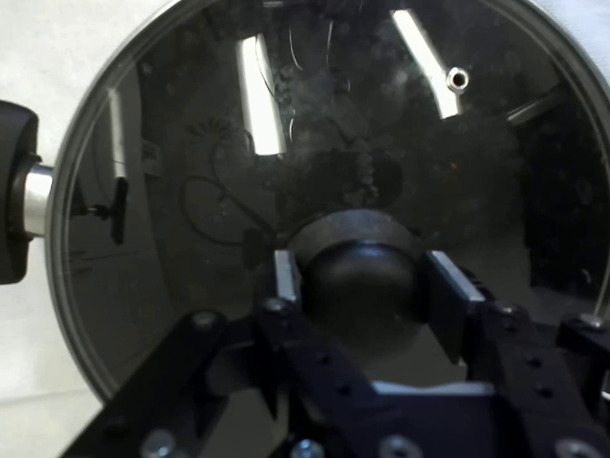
closer to camera (the point at [464, 319] vs the round black knob at [362, 292]) - The point at [464, 319]
estimated depth of the point at [438, 60] - 0.188 m
the point at [132, 86] camera distance - 0.185 m
the point at [132, 86]–the round black knob at [362, 292] distance - 0.123 m
